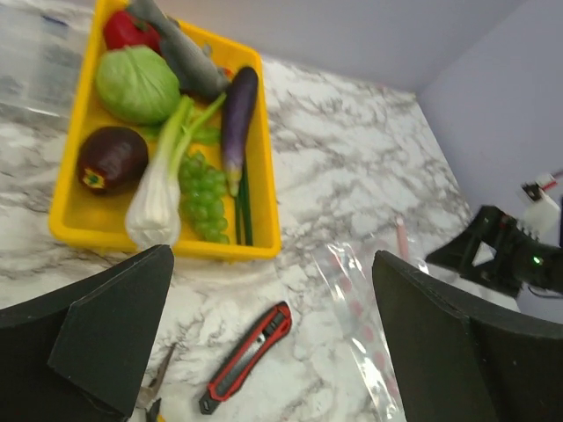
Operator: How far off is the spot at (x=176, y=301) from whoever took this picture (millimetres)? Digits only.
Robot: 400
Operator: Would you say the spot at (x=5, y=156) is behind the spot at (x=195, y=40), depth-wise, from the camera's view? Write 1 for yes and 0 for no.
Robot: 0
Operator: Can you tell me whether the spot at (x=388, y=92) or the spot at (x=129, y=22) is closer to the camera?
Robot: spot at (x=129, y=22)
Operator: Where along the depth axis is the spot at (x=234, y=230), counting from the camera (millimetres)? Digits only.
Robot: 477
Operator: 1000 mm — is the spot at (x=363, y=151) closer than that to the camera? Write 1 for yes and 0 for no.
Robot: 1
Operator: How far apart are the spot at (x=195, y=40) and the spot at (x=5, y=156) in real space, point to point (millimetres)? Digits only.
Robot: 315
